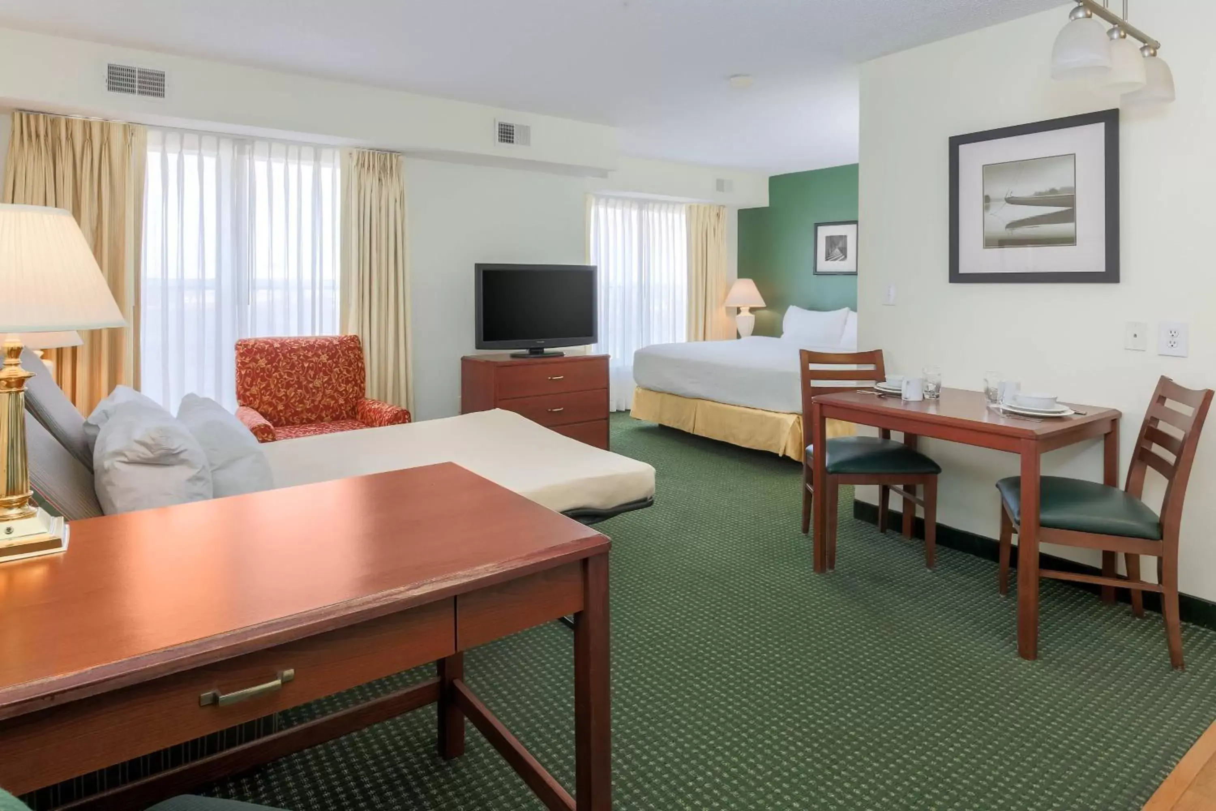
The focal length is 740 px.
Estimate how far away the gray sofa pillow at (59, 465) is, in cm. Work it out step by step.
Edges: (26, 411), (101, 514)
Real span ≈ 30.9 cm
Apparent span = √((101 − 26)² + (514 − 411)²) = 127 px
Distance from the camera = focal length × real span ÷ apparent span = 740 × 30.9 ÷ 127 = 180.0 cm
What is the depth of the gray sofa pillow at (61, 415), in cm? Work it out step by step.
Edges: (20, 359), (92, 460)
Real span ≈ 34.3 cm
Apparent span = √((92 − 20)² + (460 − 359)²) = 124 px
Distance from the camera = focal length × real span ÷ apparent span = 740 × 34.3 ÷ 124 = 204.7 cm
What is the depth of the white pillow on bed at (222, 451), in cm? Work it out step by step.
Edges: (193, 393), (242, 494)
Real span ≈ 34.5 cm
Apparent span = √((242 − 193)² + (494 − 393)²) = 112 px
Distance from the camera = focal length × real span ÷ apparent span = 740 × 34.5 ÷ 112 = 227.9 cm
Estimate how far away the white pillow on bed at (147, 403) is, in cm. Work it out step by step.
Edges: (91, 449), (170, 413)
Real span ≈ 27.5 cm
Apparent span = √((170 − 91)² + (449 − 413)²) = 87 px
Distance from the camera = focal length × real span ÷ apparent span = 740 × 27.5 ÷ 87 = 233.9 cm
